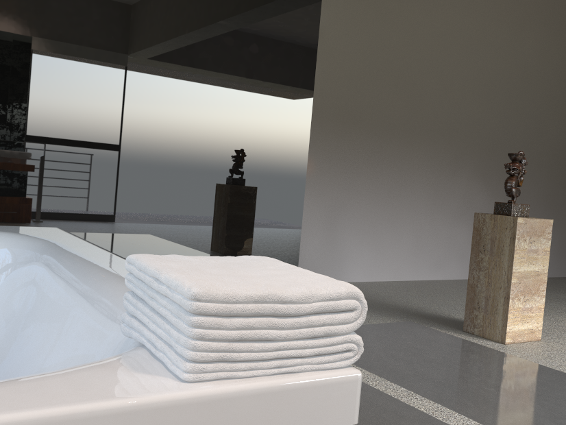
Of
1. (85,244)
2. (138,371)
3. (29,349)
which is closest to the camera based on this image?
(138,371)

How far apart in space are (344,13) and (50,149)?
8.15 ft

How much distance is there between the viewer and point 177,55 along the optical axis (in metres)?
4.01

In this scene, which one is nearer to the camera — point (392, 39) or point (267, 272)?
point (267, 272)

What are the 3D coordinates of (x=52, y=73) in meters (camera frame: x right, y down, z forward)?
(-1.38, -0.83, 3.59)

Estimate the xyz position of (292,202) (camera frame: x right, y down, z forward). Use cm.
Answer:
(7, -8, 464)

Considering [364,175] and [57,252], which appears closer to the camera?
[57,252]

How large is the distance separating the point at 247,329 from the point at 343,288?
171 mm

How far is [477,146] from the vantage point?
5750 mm

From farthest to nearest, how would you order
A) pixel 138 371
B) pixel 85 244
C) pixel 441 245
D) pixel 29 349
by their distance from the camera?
1. pixel 441 245
2. pixel 85 244
3. pixel 29 349
4. pixel 138 371

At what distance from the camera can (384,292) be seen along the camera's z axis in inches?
184

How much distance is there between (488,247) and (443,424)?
157 centimetres

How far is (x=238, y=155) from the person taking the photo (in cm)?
434

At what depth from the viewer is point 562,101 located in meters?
6.43

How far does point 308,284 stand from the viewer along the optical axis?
929 mm

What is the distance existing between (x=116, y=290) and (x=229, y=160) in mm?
2924

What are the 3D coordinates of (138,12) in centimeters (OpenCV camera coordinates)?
(-92, -127, 384)

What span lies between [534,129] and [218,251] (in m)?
3.74

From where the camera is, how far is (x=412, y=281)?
17.7 ft

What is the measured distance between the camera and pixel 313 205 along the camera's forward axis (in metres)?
4.75

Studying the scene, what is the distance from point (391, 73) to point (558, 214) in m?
2.79

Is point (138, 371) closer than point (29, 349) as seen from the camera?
Yes

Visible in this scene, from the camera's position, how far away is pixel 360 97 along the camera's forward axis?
491 centimetres
